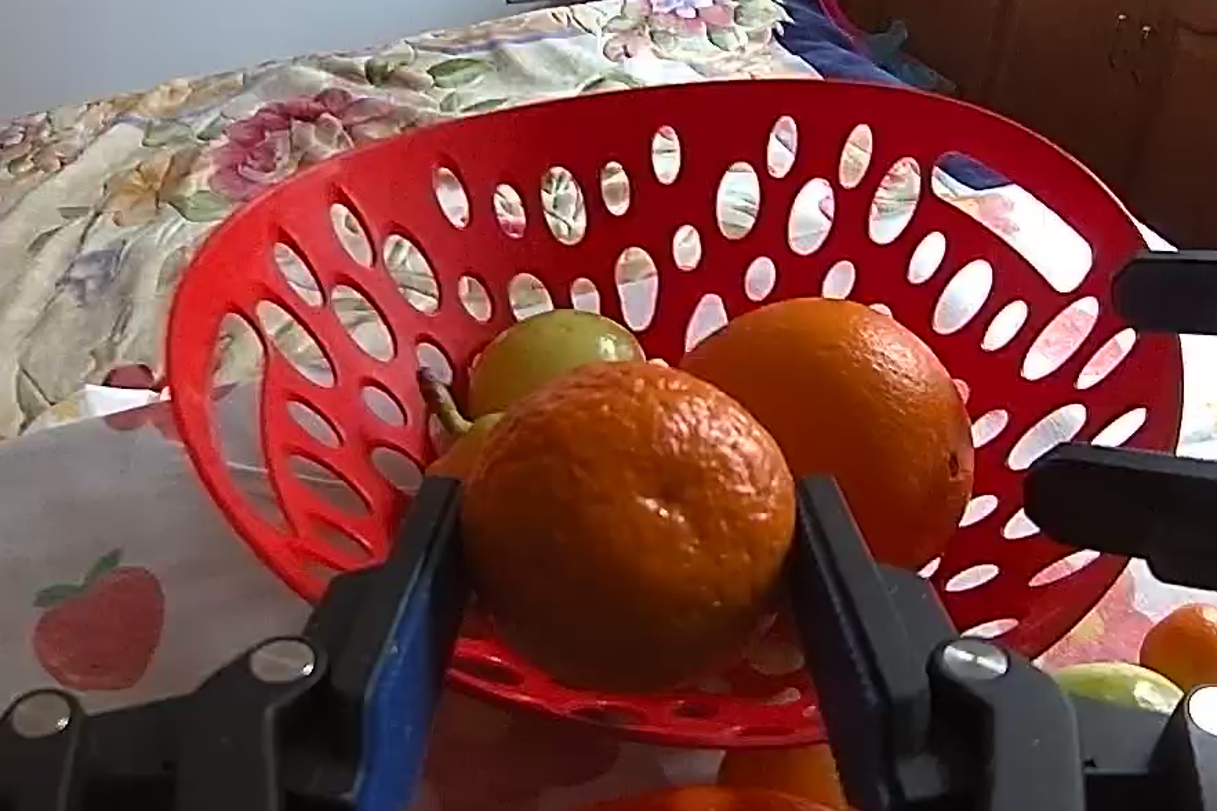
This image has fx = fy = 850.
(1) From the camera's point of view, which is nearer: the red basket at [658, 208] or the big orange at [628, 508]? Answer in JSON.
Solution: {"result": "big orange"}
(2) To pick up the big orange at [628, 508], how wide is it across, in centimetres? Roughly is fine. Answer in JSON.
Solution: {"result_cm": 4}
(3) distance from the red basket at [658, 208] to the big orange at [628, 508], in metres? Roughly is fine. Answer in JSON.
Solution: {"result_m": 0.21}
